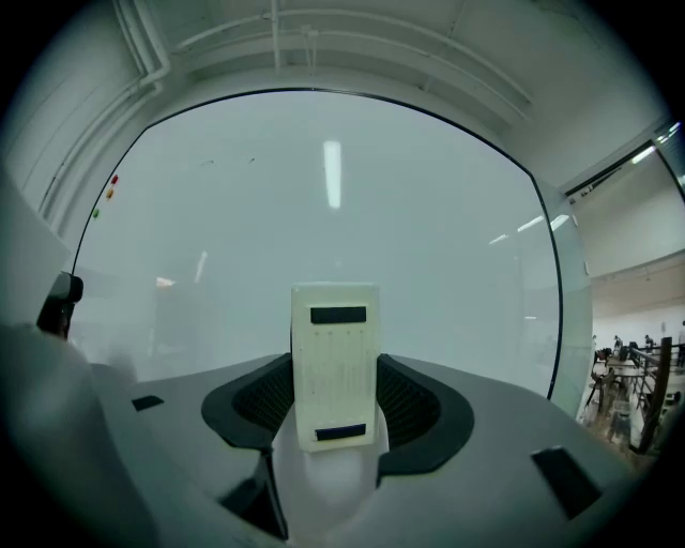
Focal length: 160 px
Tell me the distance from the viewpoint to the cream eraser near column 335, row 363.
81 millimeters

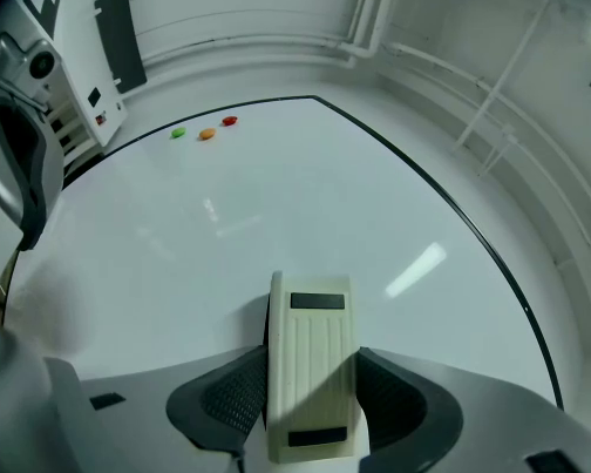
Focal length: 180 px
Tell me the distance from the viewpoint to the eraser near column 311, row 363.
74 millimeters

